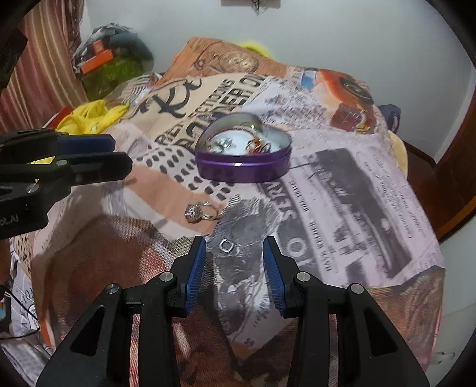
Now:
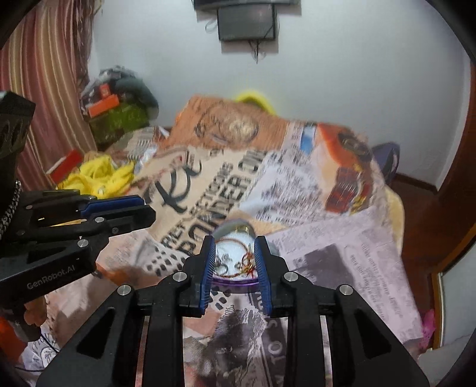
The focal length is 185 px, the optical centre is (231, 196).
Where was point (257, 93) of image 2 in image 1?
[257, 44]
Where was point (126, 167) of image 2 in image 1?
[121, 106]
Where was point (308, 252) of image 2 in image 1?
[319, 150]
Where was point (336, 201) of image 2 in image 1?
[341, 122]
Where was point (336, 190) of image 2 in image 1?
[340, 111]
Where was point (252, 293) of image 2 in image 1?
[261, 183]
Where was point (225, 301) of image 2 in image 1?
[228, 191]
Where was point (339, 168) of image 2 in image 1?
[341, 103]
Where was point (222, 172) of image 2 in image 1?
[223, 86]
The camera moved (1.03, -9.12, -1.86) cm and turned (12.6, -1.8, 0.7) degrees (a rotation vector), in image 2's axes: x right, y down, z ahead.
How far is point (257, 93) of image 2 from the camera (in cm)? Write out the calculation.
Same point in image 1: (257, 44)
Lens distortion: too large to triangulate
Estimated depth ≈ 121.5 cm
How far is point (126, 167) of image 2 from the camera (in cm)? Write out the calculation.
Same point in image 1: (121, 106)
Lens distortion: too large to triangulate
Estimated depth ≈ 61.4 cm
